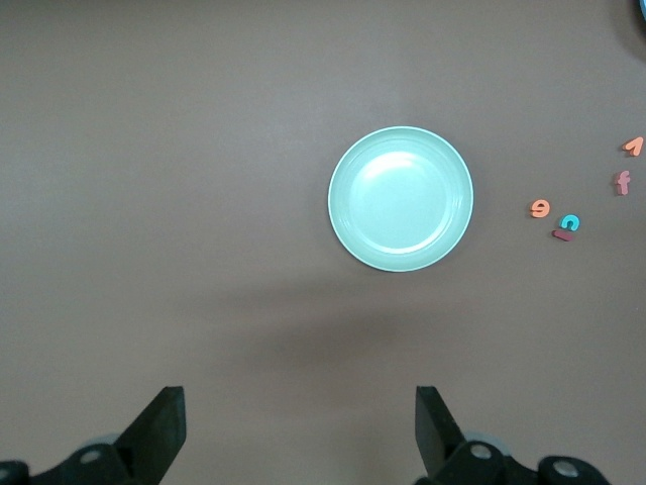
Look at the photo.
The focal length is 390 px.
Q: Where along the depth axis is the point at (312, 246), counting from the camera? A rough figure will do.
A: Maybe 57 centimeters.
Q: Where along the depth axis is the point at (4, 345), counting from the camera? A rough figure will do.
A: Maybe 59 centimeters.
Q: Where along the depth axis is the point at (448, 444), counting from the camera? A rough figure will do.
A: Maybe 11 centimeters.
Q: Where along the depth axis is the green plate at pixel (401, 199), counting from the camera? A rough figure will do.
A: Maybe 55 centimeters.
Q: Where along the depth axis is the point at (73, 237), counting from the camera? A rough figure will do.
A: Maybe 57 centimeters.
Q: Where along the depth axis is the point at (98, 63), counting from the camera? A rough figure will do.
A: Maybe 53 centimeters.
